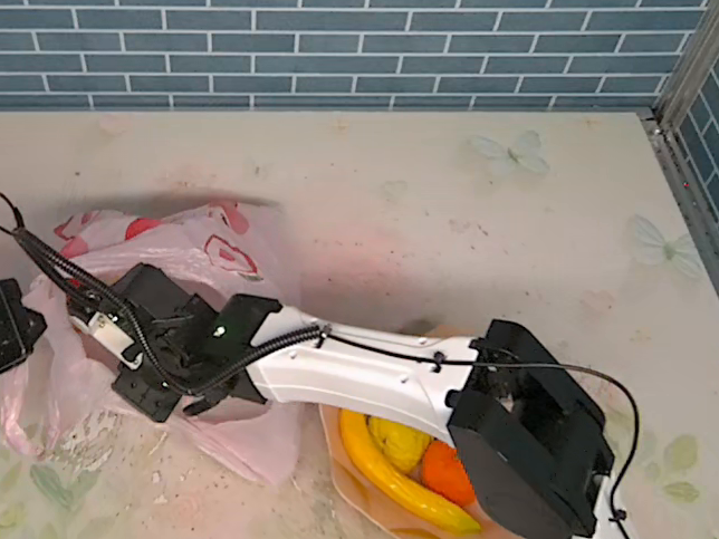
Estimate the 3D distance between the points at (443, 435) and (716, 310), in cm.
70.2
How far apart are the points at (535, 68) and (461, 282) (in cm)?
36.4
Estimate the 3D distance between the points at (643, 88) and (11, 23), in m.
0.94
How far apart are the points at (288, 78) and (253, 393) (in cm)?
65.7
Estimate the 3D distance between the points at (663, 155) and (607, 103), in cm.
11.4
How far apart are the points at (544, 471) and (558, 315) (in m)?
0.54
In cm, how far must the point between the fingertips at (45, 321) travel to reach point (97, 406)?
12.5
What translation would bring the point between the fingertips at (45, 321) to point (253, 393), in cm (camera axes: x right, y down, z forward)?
19.0, 4.3, -8.8
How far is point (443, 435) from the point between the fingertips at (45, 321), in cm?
38.7
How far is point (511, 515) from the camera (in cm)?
54.4
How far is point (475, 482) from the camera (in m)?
0.54
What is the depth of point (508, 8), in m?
1.13
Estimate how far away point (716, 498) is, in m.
0.88
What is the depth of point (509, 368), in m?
0.58
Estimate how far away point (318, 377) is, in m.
0.60
